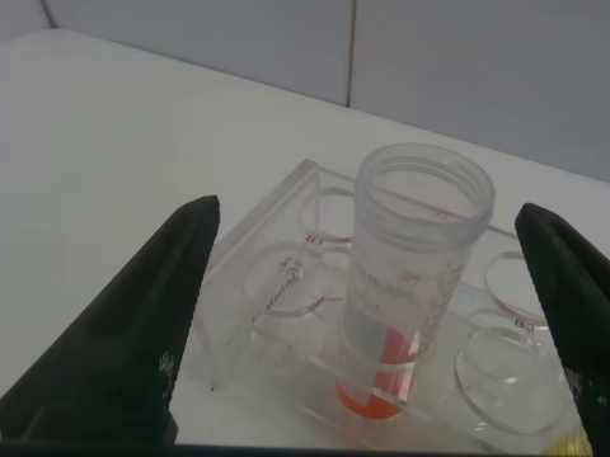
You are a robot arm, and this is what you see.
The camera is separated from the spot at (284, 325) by 197 mm.
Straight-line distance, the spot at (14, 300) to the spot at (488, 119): 312 mm.
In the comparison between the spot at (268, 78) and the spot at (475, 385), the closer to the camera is the spot at (475, 385).
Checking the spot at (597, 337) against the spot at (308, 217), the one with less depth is the spot at (597, 337).
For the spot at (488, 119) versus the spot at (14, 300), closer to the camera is the spot at (14, 300).
